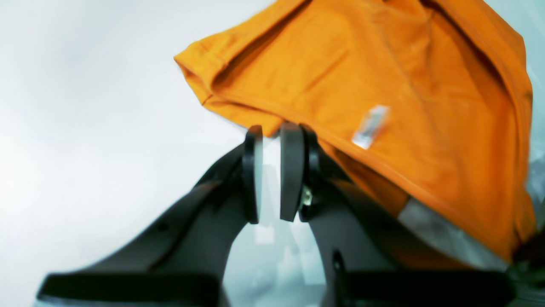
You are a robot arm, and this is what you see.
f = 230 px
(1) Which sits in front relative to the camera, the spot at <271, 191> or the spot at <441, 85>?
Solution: The spot at <271, 191>.
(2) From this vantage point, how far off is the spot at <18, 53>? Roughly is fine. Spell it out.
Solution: Eighteen centimetres.
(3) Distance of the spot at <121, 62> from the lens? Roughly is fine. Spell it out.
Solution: Nineteen centimetres.
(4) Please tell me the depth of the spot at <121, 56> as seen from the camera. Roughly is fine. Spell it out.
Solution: Nineteen centimetres.
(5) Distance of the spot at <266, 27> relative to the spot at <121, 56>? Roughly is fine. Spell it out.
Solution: Twelve centimetres.
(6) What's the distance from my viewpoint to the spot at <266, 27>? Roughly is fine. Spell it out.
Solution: Nineteen centimetres.
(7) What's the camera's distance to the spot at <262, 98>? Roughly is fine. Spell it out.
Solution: Eighteen centimetres.
